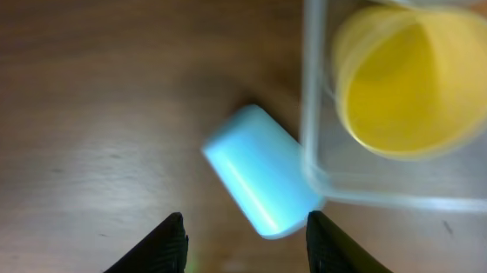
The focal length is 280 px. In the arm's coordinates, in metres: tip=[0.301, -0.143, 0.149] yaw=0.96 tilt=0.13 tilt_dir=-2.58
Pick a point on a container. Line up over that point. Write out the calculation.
Container: pixel (470, 179)
Going straight down, the gripper lands at: (271, 93)
Gap right in the picture ≈ 0.183 m
Gap up in the picture ≈ -0.073 m
Picture right, in the arm's axes = (cos(yaw), sin(yaw)) = (cos(0.96), sin(0.96)) = (0.574, 0.819)
Picture up, in the arm's axes = (-sin(yaw), cos(yaw)) = (-0.819, 0.574)
Move = gap right · picture right + gap up · picture up = 0.183 · (0.574, 0.819) + (-0.073) · (-0.819, 0.574) = (0.165, 0.108) m
Goal = tip + move = (0.301, -0.143) + (0.165, 0.108) = (0.466, -0.035) m
Distance to move = √(0.165² + 0.108²) = 0.197 m
Lined up before the move (within 0.02 m)? 0.197 ≥ 0.02, so no
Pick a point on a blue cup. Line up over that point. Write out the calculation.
Blue cup: pixel (251, 150)
Going straight down, the gripper lands at: (271, 93)
Gap right in the picture ≈ -0.010 m
Gap up in the picture ≈ -0.026 m
Picture right, in the arm's axes = (cos(yaw), sin(yaw)) = (cos(0.96), sin(0.96)) = (0.574, 0.819)
Picture up, in the arm's axes = (-sin(yaw), cos(yaw)) = (-0.819, 0.574)
Move = gap right · picture right + gap up · picture up = -0.010 · (0.574, 0.819) + (-0.026) · (-0.819, 0.574) = (0.016, -0.023) m
Goal = tip + move = (0.301, -0.143) + (0.016, -0.023) = (0.317, -0.166) m
Distance to move = √(0.016² + (-0.023)²) = 0.028 m
Lined up before the move (within 0.02 m)? 0.028 ≥ 0.02, so no
